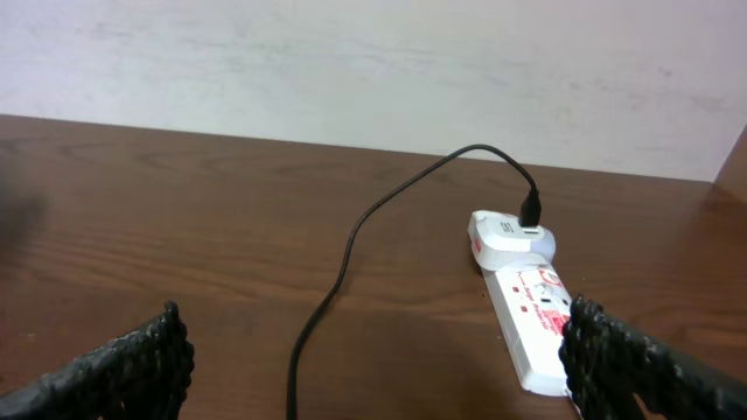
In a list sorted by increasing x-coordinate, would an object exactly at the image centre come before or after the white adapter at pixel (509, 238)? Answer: before
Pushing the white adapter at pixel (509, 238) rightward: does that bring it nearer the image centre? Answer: no
